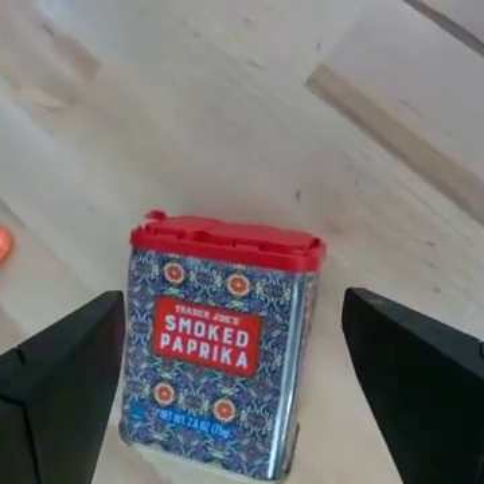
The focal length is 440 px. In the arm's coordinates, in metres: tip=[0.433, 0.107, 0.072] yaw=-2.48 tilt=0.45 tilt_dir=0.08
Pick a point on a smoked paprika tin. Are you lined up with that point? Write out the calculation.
Smoked paprika tin: at (217, 348)
Spot straight below the gripper: (272, 287)
Error right in the picture ≈ -0.019 m
Error up in the picture ≈ -0.022 m
Picture right, in the arm's axes = (cos(yaw), sin(yaw)) = (cos(-2.48), sin(-2.48)) = (-0.789, -0.614)
Picture up, in the arm's axes = (-sin(yaw), cos(yaw)) = (0.614, -0.789)
Move = error right × picture right + error up × picture up = -0.019 × (-0.789, -0.614) + (-0.022) × (0.614, -0.789) = (0.001, 0.029) m
Goal = tip + move = (0.433, 0.107) + (0.001, 0.029) = (0.434, 0.136) m
Length of the move = √(0.001² + 0.029²) = 0.029 m
Lined up (within 0.02 m)? 0.029 ≥ 0.02, so no
